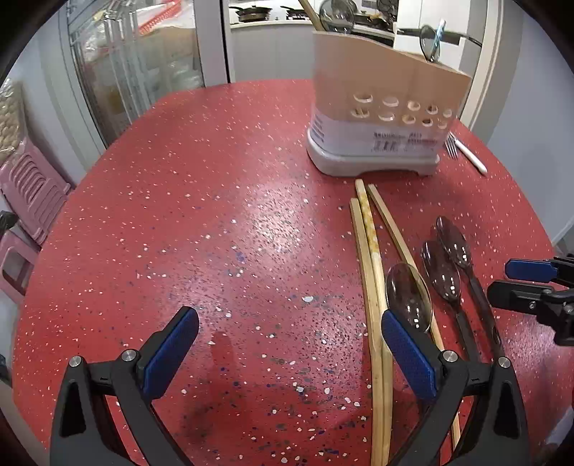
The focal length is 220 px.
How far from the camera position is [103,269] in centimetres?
14.6

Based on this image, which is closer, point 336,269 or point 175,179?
point 336,269

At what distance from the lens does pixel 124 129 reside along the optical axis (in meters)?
0.610

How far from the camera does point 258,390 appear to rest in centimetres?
10.4

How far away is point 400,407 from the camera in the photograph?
0.093 meters

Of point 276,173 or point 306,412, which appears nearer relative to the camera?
point 306,412

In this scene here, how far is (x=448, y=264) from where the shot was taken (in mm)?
134

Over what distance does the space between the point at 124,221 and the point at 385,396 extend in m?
0.259

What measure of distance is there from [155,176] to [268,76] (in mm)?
1825

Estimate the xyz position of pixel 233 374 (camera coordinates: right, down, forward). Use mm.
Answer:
(-32, 74, 109)

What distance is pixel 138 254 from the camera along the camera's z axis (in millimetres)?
154

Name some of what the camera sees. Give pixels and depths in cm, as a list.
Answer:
- pale wooden chopsticks [369,258]: 14.6 cm

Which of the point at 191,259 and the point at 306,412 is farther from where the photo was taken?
the point at 191,259

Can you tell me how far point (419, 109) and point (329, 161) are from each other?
9.9 cm

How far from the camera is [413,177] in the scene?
206 mm

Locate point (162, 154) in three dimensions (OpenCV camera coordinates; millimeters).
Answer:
(-169, -120, 240)

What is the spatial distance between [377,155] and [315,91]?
8.3cm

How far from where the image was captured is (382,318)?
0.348 ft
